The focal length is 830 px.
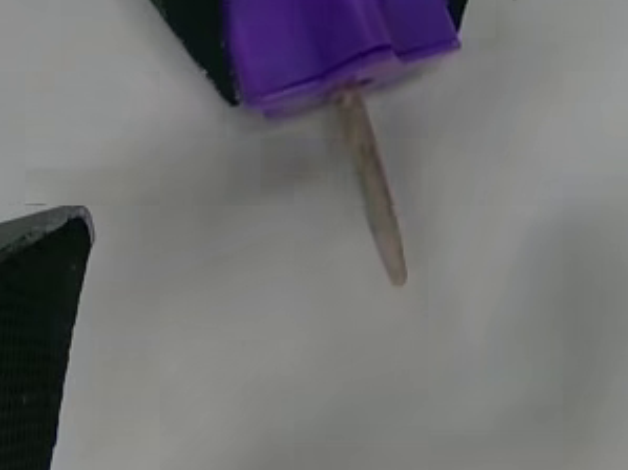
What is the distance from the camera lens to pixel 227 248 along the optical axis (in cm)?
13.0

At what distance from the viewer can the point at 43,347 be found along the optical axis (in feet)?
0.284

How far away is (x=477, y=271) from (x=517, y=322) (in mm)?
10

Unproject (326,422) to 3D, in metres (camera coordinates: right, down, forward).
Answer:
(0.002, 0.029, 0.132)

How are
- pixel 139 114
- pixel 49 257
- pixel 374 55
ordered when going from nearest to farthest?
pixel 49 257, pixel 374 55, pixel 139 114

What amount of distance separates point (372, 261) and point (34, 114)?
58mm

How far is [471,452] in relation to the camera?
0.135 metres

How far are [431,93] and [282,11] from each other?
0.035 m

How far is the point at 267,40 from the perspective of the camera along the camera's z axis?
0.112m

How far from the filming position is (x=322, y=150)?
0.133 metres

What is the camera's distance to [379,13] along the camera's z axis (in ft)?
0.353

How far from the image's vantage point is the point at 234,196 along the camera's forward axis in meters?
0.131

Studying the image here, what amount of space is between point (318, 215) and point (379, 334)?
0.022 metres

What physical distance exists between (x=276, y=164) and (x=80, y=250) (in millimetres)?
41

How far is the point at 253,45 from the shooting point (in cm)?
11.2

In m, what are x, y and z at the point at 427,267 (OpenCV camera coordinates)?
(0.018, 0.005, 0.135)

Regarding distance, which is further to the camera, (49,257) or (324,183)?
(324,183)

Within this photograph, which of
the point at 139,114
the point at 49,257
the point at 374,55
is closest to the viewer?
the point at 49,257

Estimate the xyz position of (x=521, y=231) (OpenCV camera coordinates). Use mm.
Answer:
(34, -1, 136)

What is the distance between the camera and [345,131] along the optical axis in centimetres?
13.4

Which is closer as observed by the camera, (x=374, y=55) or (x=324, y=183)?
(x=374, y=55)
